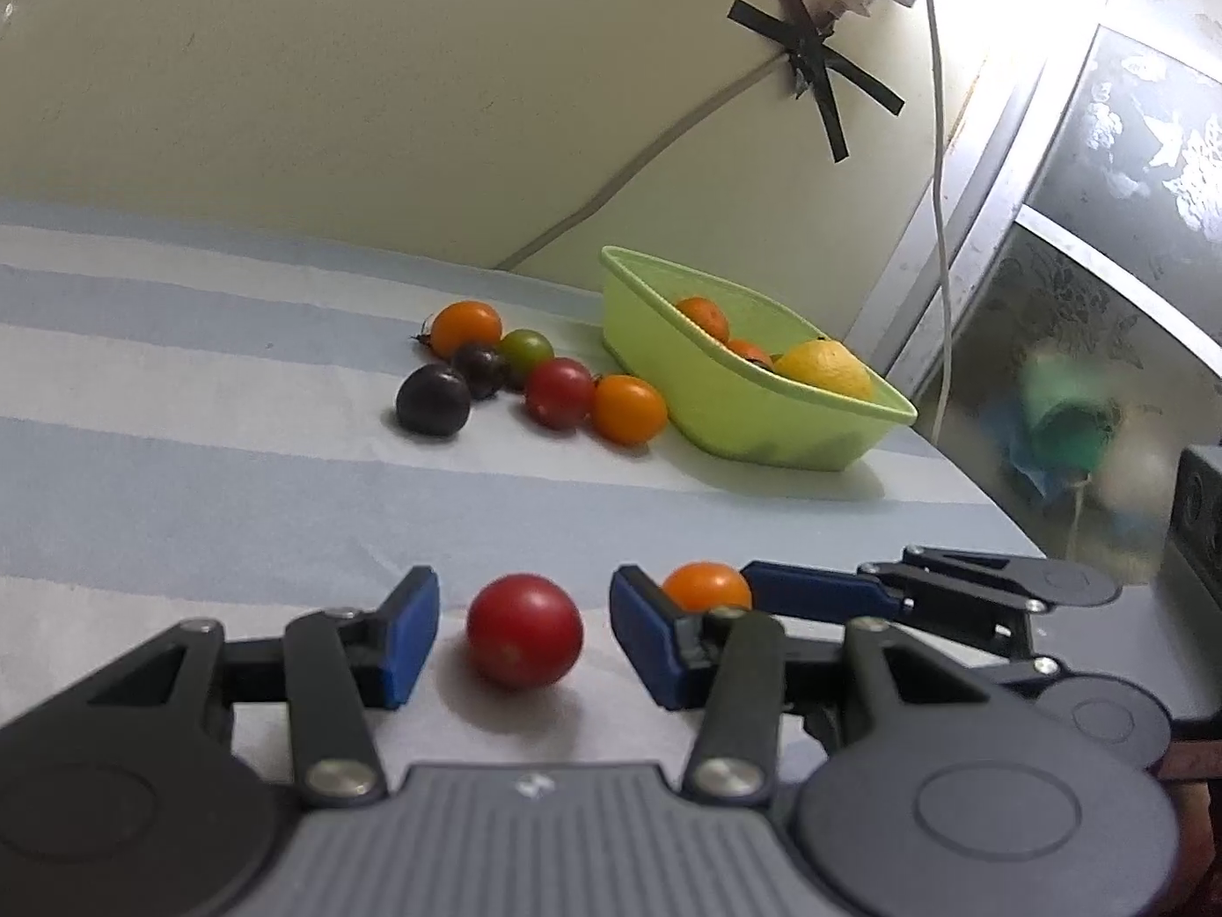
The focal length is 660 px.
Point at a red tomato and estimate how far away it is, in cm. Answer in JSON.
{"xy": [520, 625], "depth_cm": 14.1}
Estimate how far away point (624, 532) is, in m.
0.243
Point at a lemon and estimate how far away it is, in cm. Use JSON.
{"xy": [823, 363], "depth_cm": 33.8}
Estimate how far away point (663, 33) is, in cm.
41.6
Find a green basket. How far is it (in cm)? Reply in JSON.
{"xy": [730, 407], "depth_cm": 30.9}
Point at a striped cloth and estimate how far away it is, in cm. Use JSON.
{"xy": [85, 430], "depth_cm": 17.7}
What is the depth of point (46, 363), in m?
0.193
